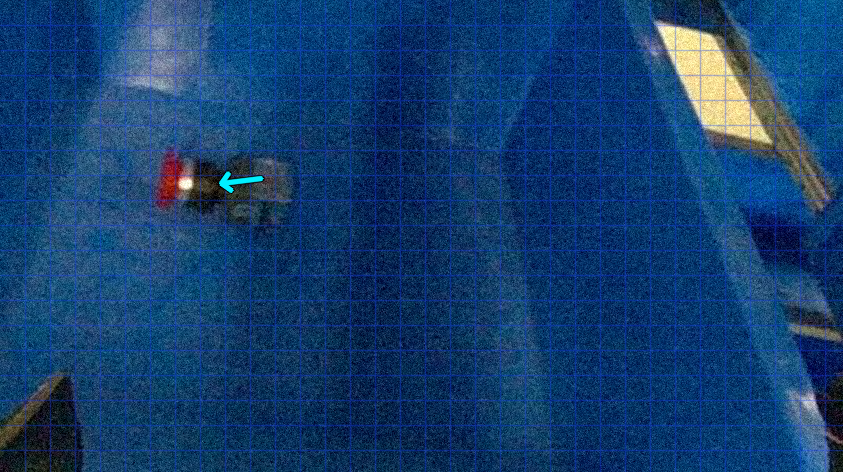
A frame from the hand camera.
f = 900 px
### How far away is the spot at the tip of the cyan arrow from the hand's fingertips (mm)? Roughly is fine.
About 450 mm.

